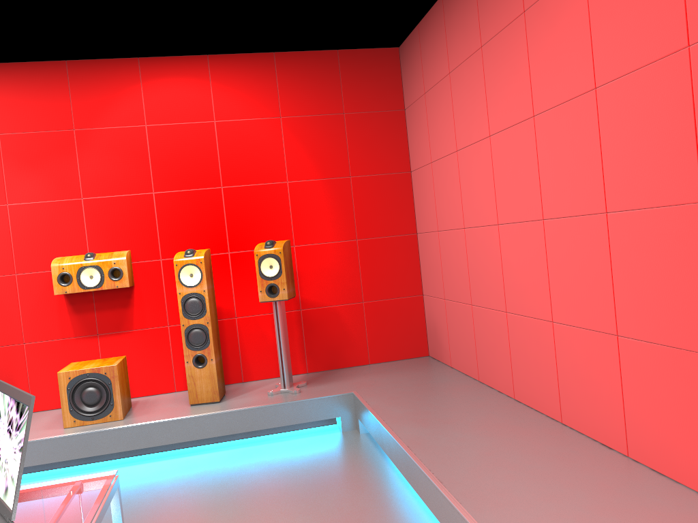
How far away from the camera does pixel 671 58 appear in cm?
200

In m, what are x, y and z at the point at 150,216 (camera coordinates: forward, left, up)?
(4.48, 1.47, 0.34)

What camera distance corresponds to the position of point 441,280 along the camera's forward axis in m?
4.44

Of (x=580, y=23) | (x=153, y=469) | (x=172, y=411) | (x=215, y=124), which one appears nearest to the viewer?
(x=580, y=23)

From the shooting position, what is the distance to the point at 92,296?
4409 mm

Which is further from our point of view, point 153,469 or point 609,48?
point 153,469

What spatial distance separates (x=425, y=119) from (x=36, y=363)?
3312 millimetres

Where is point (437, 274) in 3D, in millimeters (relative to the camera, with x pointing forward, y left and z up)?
(4510, -659, -94)

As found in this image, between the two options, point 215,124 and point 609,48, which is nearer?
point 609,48

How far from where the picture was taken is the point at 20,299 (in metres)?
4.31

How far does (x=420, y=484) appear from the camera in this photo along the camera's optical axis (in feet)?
8.53

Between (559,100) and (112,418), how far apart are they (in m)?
3.21

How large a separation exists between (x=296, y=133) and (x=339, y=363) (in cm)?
183

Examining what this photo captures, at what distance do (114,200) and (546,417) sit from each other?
10.8 feet

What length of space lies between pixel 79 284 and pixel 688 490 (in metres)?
3.73

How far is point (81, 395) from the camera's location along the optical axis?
151 inches

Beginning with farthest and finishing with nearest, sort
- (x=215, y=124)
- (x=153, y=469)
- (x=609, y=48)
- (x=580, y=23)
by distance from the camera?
(x=215, y=124) → (x=153, y=469) → (x=580, y=23) → (x=609, y=48)

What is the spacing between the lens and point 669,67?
2015 mm

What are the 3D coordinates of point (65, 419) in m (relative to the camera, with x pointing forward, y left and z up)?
(3.81, 1.78, -1.00)

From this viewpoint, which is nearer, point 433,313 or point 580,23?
point 580,23

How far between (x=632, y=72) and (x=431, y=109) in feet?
7.03

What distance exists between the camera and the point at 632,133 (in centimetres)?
223

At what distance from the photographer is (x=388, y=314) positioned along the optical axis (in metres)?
4.84
